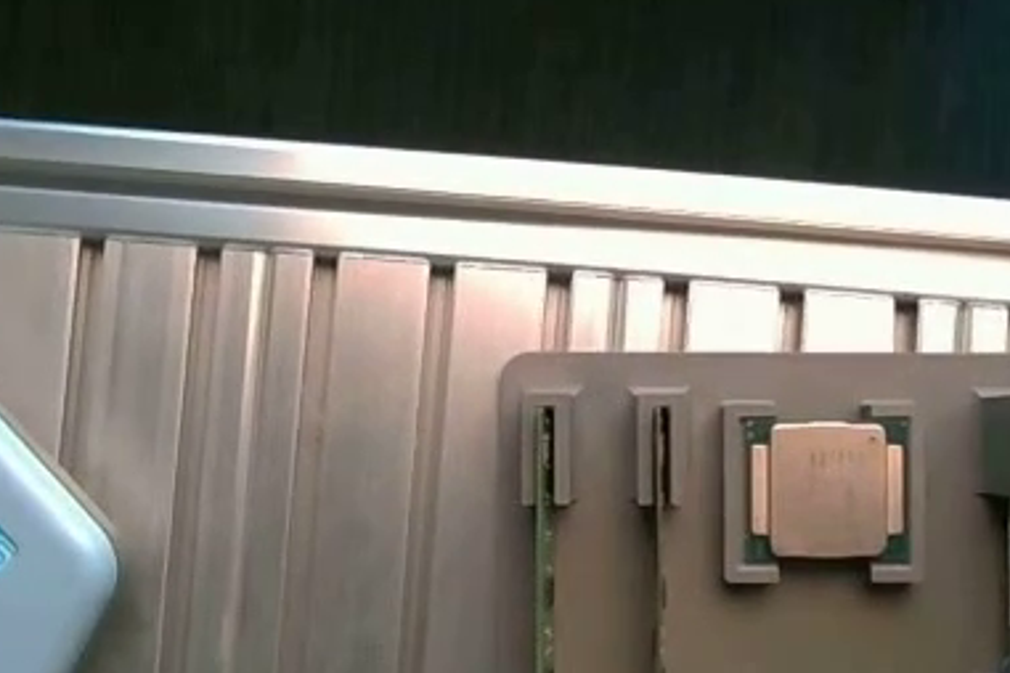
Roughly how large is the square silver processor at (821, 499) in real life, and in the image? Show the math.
Physical size ~ 4.3 cm
Edge pixels: (821, 422), (821, 557)
Size in pixels = 557 - 422 = 135 px
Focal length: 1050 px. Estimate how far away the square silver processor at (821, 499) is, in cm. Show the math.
Depth = focal length * physical size / size in pixels = 1050 * 4.3 / 135 = 33.4 cm
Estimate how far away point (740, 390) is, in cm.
35.0
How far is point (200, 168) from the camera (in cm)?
35.4
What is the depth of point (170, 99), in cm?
119.8
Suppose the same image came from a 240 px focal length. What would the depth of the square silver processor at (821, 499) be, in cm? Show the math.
Depth = focal length * physical size / size in pixels = 240 * 4.3 / 135 = 7.6 cm
